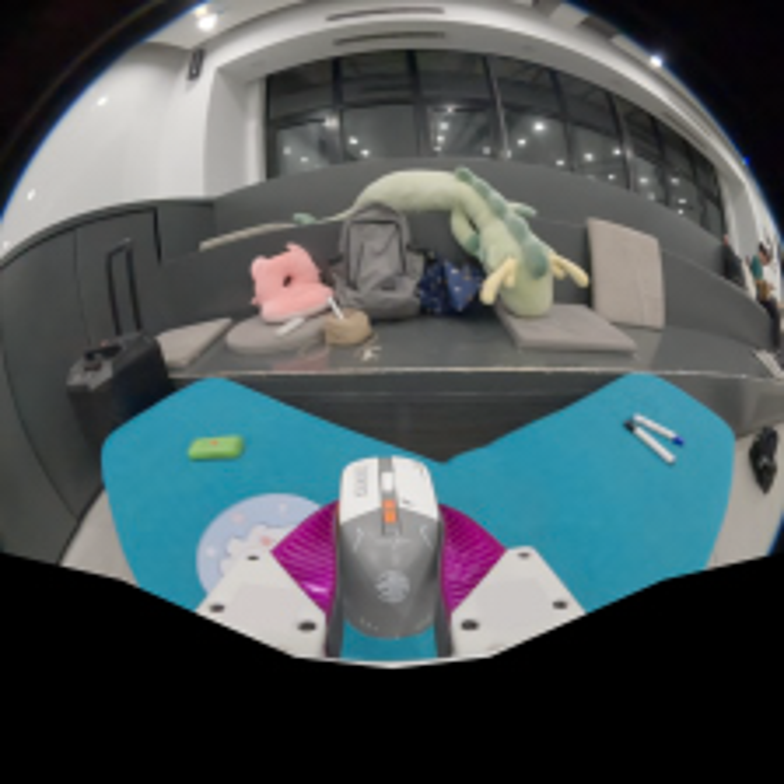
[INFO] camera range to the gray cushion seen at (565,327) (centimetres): 88.5
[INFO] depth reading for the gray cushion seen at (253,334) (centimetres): 100.6
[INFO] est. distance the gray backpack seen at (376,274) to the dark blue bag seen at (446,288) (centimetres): 25.5
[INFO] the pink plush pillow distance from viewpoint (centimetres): 117.2
